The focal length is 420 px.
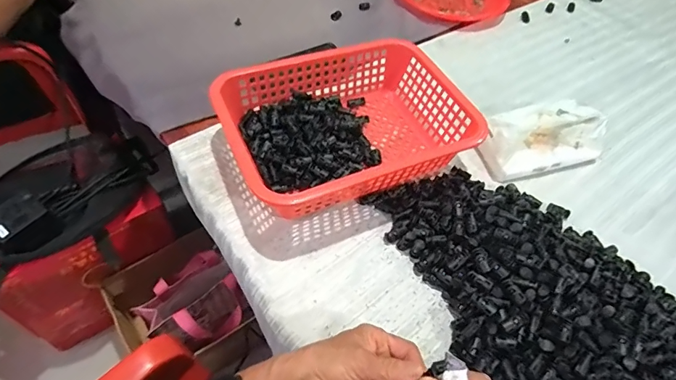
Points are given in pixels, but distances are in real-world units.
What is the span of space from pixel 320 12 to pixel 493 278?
1.841ft

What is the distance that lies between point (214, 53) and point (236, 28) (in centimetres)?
8.1

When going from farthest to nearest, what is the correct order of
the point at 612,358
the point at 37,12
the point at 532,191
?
1. the point at 37,12
2. the point at 532,191
3. the point at 612,358

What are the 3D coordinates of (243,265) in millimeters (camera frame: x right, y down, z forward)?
(-103, 83, 458)

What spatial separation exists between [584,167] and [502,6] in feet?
1.240

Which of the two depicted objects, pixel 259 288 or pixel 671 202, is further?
pixel 671 202

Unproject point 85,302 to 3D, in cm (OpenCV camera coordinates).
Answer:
(-46.7, 20.9, 77.8)

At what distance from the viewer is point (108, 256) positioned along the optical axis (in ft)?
2.408

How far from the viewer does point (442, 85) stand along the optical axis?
556 mm

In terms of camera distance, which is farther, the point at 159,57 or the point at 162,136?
the point at 159,57

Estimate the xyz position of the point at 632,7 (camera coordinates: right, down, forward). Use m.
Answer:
(0.615, -0.380, 0.875)

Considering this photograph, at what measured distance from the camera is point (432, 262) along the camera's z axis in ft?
1.511

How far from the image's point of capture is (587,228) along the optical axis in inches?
20.40

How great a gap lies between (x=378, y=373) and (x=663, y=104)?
67.1cm

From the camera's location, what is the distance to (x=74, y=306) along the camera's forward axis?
2.499 feet

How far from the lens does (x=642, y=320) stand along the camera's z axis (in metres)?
0.420

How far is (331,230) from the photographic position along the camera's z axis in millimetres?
493

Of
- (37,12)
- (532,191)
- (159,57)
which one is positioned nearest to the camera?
(532,191)

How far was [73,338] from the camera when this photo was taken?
0.823 m

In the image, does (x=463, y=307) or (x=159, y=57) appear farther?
(x=159, y=57)

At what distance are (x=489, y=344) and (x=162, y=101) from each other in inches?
19.99

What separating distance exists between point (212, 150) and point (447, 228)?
1.012 feet

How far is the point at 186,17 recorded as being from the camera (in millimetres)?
654
